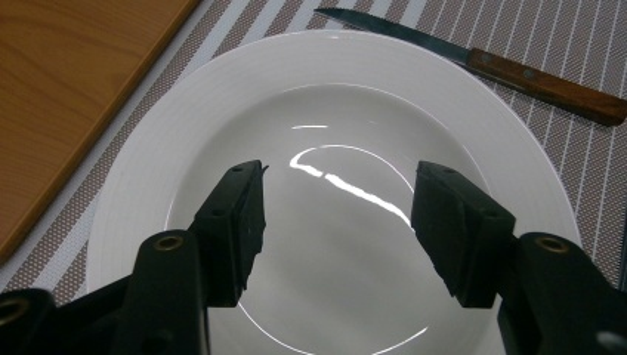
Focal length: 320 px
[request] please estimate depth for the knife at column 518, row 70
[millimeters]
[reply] 198 millimetres
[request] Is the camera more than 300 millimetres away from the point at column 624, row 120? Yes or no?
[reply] No
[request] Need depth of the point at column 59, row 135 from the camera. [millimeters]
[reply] 184 millimetres
